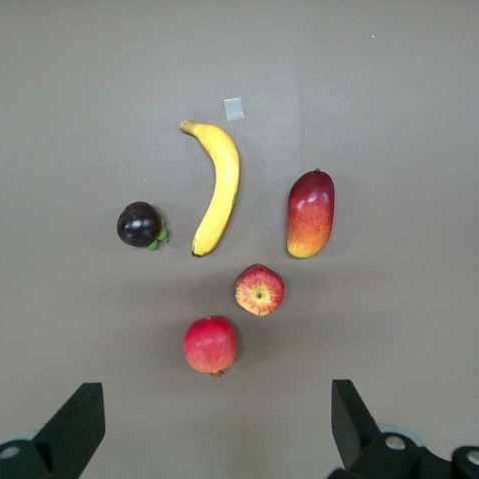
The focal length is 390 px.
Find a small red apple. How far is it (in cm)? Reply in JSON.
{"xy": [259, 288], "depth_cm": 52.1}
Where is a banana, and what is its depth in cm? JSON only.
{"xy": [220, 147], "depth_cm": 51.8}
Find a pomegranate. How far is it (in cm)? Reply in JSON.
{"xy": [209, 339], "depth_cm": 53.6}
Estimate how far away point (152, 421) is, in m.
0.62
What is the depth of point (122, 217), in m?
0.53
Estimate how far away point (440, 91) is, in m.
0.54
